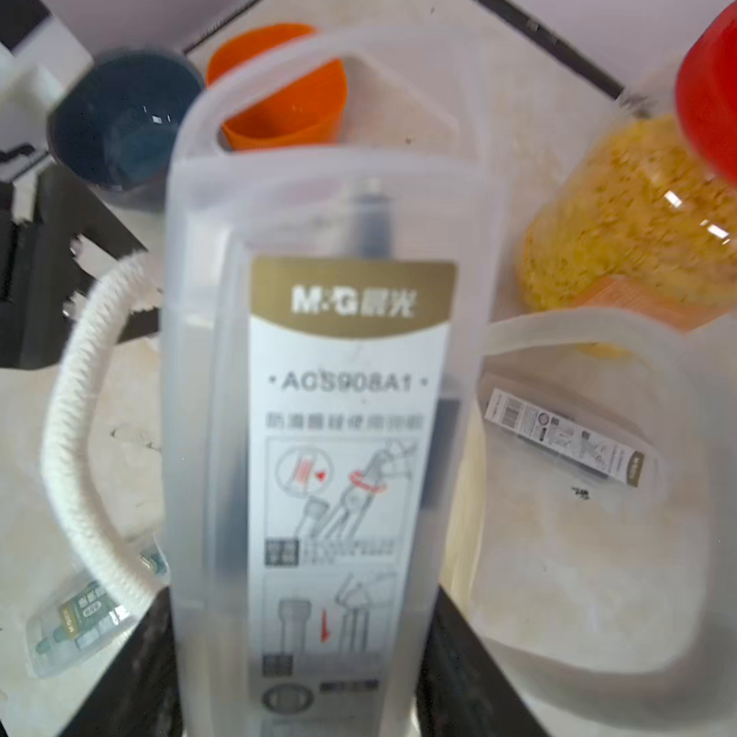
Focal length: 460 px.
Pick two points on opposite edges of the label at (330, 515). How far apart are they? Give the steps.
True size: about 2.4 cm
Opposite edges: (249, 513), (415, 519)
Apparent size = sqrt((415 - 249)^2 + (519 - 513)^2) = 166 px
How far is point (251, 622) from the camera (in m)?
0.070
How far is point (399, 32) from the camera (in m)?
0.488
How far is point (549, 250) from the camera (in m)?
0.325
